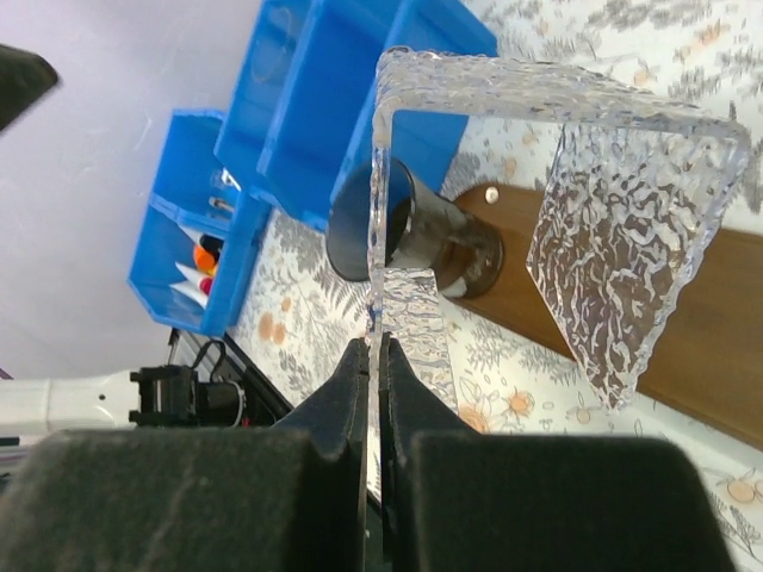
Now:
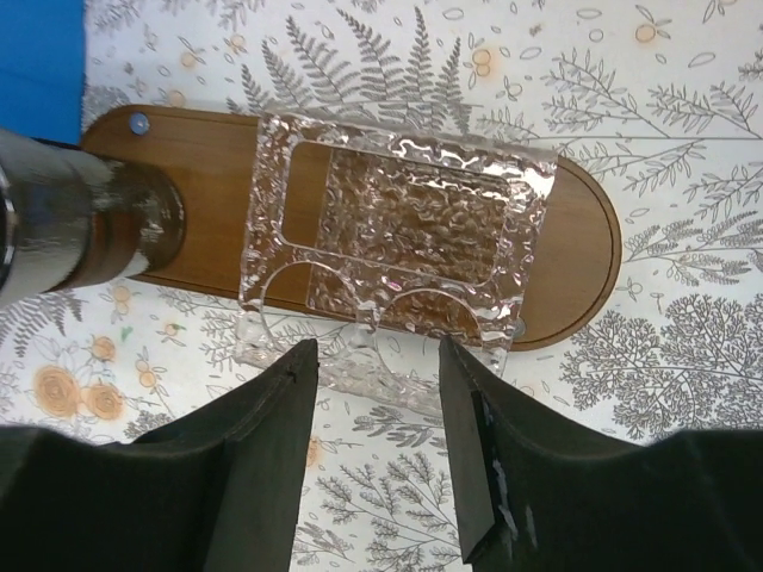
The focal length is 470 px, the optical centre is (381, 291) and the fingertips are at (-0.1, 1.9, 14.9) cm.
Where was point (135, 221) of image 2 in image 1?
[469, 257]
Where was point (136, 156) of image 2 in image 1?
[482, 217]
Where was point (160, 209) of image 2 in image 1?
[486, 257]
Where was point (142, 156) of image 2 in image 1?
[488, 217]
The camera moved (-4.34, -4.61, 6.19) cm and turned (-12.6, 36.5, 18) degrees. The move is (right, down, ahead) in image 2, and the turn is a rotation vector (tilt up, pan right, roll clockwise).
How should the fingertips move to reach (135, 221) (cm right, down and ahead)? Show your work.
In image 1: (469, 257)
Lens distortion: small
With the camera's turn undone = (469, 257) rotated by (12.6, -36.5, -18) degrees = (116, 162)
Parallax in y = 162 - 221 = -59 px
Pixels from centre = 162 - 291 = -129 px
Depth = (focal length * move down - pixels from centre * move ahead) / parallax = (470 * (-4.61) - (-129) * 6.19) / (-59) = (-2166.7 - (-798.51)) / (-59) = -1368.19 / (-59) = 23.2 cm
Right of the camera ≈ -12.3 cm
Down from the camera ≈ -3.5 cm
From the fingertips = (right, down, depth) - fingertips = (-12.3, -3.5, 23.2) - (-0.1, 1.9, 14.9) = (-12.2, -5.4, 8.3) cm
Between the fingers? no
